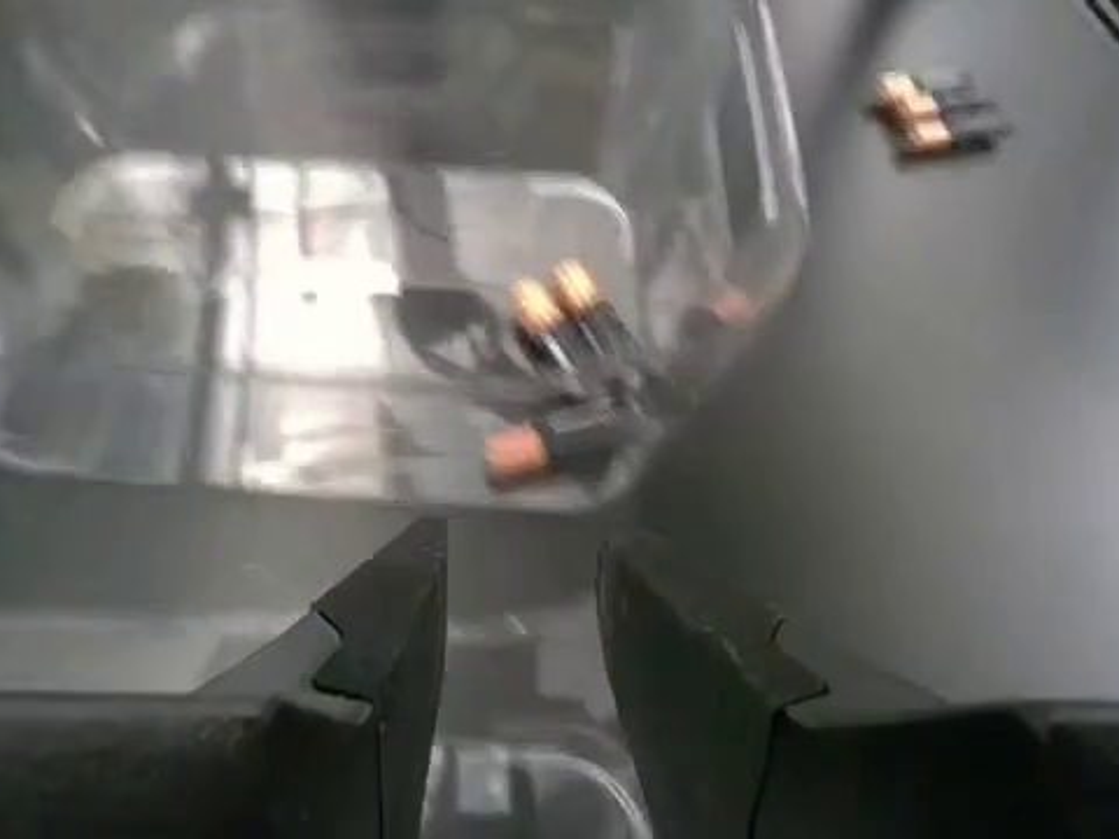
Prompt: Give the true size of the copper-tipped battery seen at column 583, row 429 along its longest axis.
Response: 5 centimeters

Prompt: I'd like to know the width of the copper-tipped battery seen at column 583, row 429.
Response: 2 centimeters

Prompt: What's the depth to the copper-tipped battery seen at column 583, row 429?
Response: 26 centimeters

